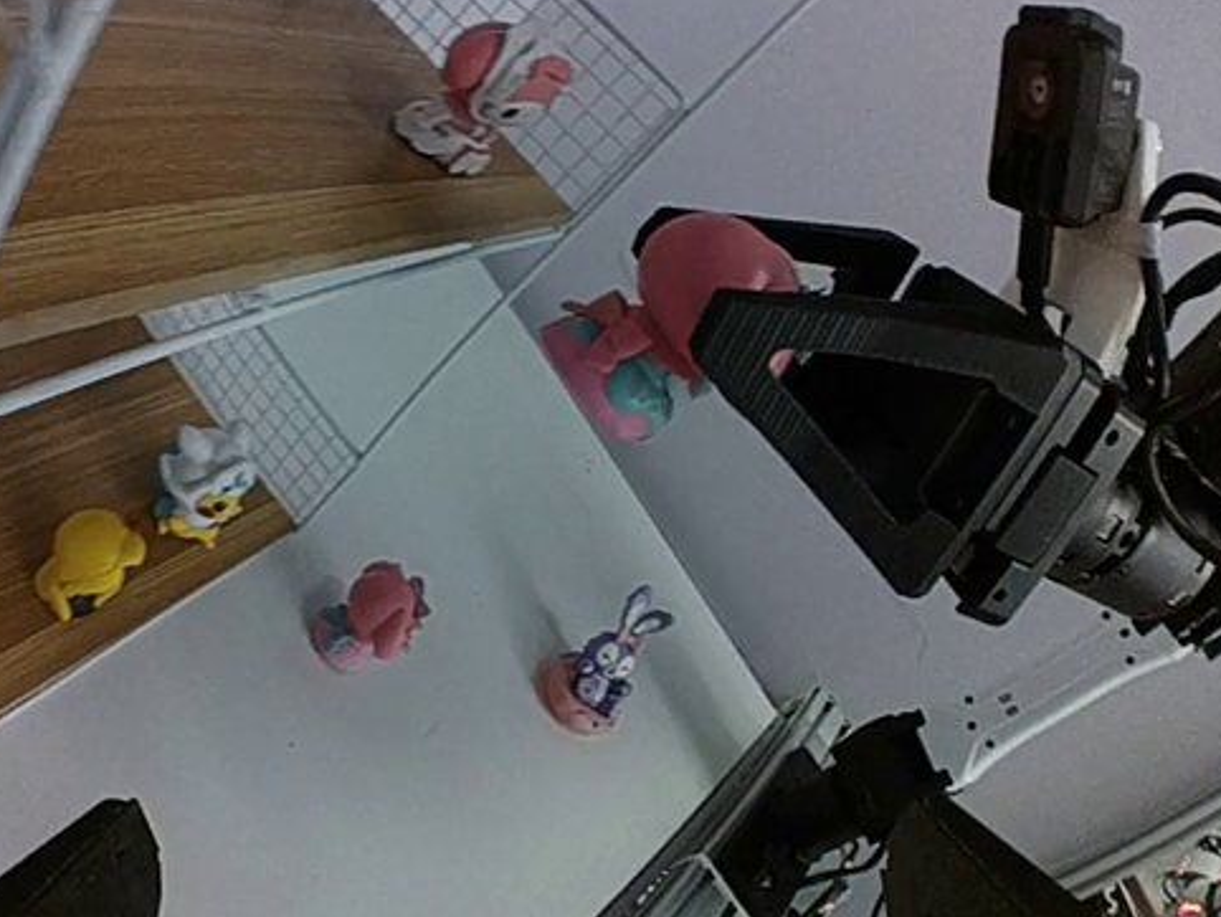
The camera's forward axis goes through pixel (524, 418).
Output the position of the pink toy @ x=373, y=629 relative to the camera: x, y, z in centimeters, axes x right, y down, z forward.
(-7.8, 10.9, 43.1)

